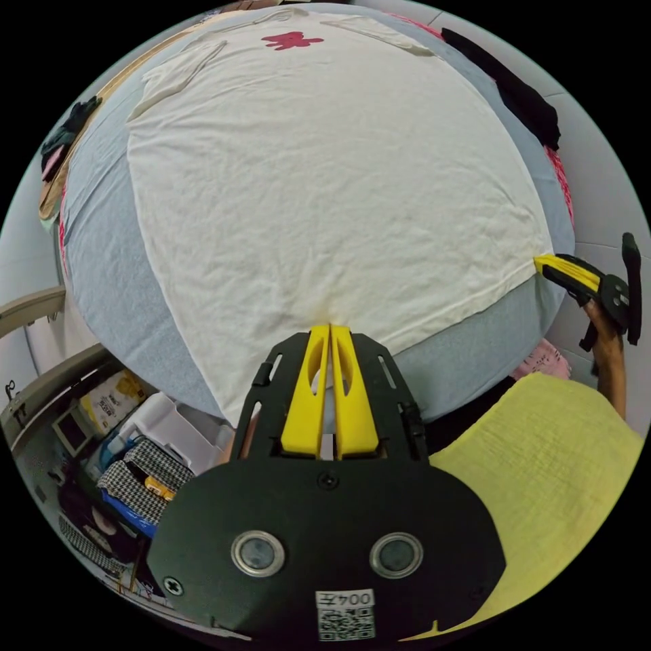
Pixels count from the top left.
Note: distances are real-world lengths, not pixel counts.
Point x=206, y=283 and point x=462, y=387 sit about 14.5 inches from each other.
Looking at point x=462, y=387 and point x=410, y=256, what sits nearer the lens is point x=410, y=256.
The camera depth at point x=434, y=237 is 7.2 inches.
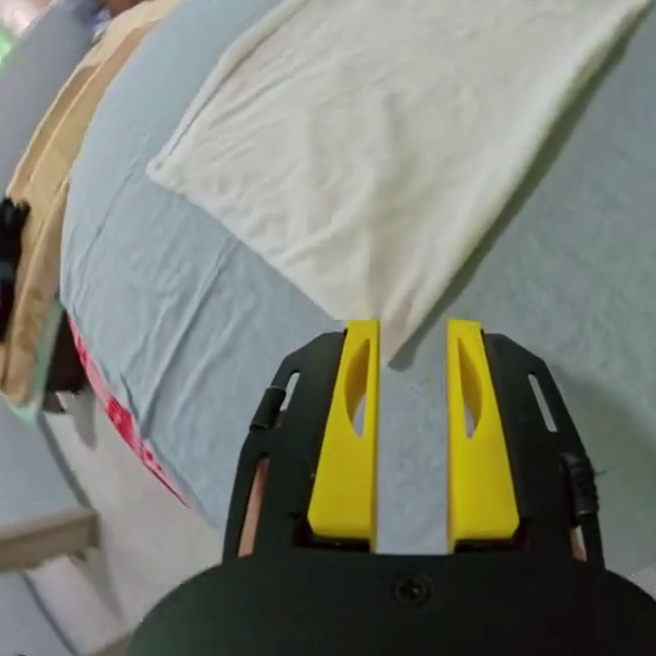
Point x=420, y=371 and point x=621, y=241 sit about 7.5 inches from each other.
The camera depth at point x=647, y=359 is 6.4 inches.
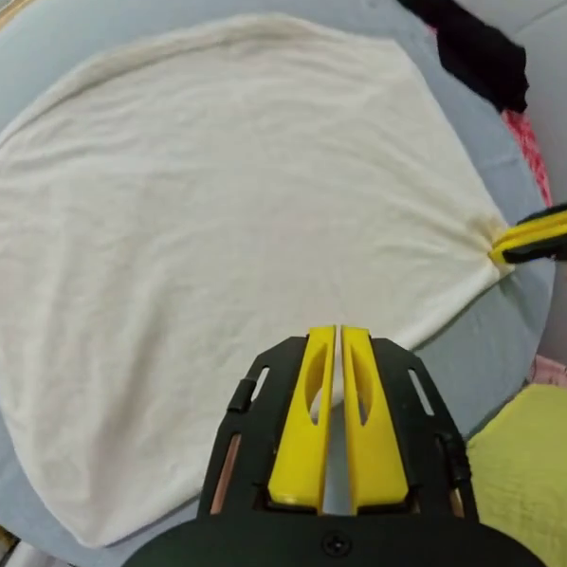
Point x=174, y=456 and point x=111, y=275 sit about 4.7 inches from each other.
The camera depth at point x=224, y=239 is 6.9 inches.
